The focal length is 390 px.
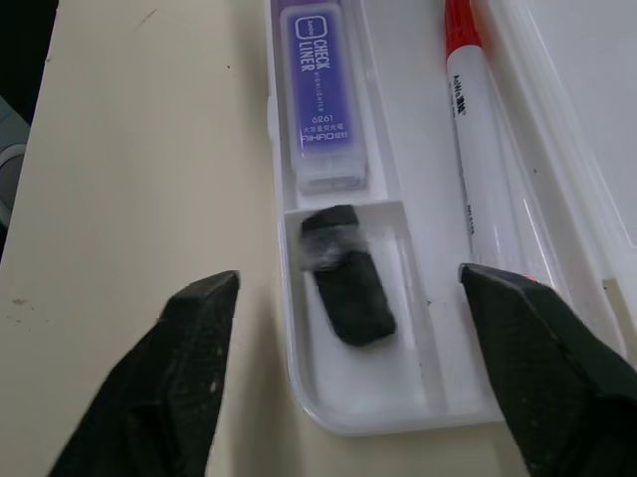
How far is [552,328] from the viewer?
0.214 feet

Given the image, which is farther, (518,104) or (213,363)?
(518,104)

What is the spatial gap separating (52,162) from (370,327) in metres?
0.132

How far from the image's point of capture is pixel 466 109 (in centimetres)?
13.2

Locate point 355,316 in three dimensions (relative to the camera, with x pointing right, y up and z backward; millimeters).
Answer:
(12, -22, -109)

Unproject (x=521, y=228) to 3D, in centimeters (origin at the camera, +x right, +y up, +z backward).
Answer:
(6.6, 0.3, -12.5)

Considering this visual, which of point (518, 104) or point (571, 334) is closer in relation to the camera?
point (571, 334)

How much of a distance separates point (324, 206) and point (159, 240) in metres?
0.057

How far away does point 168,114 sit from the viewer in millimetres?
153

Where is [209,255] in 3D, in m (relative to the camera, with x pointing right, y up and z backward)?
(-0.034, -0.006, -0.130)

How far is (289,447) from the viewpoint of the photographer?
0.108m

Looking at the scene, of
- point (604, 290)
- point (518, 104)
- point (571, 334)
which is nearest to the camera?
point (571, 334)

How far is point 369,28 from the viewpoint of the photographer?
15.9 centimetres

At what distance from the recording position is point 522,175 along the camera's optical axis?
0.130 metres

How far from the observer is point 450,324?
4.56 inches

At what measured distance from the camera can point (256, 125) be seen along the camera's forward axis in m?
0.149

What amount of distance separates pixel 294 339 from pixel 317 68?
9.3 centimetres

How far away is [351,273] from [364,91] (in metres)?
0.073

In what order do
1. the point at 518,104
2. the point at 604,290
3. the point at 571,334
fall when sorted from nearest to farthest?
the point at 571,334
the point at 604,290
the point at 518,104

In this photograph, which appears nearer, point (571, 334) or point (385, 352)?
point (571, 334)

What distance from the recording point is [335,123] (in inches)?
5.05
